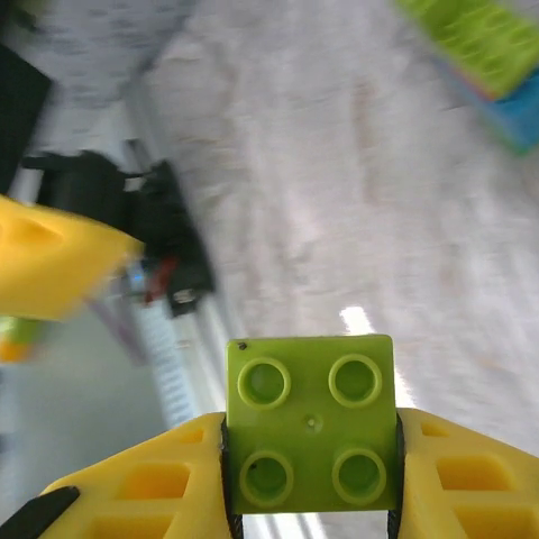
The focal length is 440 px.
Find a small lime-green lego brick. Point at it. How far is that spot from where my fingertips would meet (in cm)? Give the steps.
Where the fingertips would meet: at (311, 435), depth ≈ 9.3 cm
Small lime-green lego brick: at (311, 416), depth ≈ 8.0 cm
Forward = object depth - fingertip depth = 8.0 - 9.3 = -1.3 cm
Right of the fingertips ≈ 0.0 cm
Down from the fingertips ≈ -0.9 cm
Distance = √(forward² + right² + down²) = √((-1.3)² + 0.0² + (-0.9)²) = 1.6 cm
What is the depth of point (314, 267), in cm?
37.3
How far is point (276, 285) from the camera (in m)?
0.396
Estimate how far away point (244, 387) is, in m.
0.080
